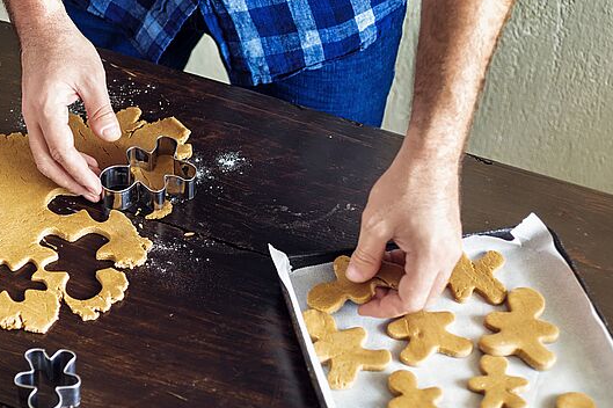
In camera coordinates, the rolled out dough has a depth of 1173 mm.
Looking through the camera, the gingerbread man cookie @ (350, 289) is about 1103 mm away.
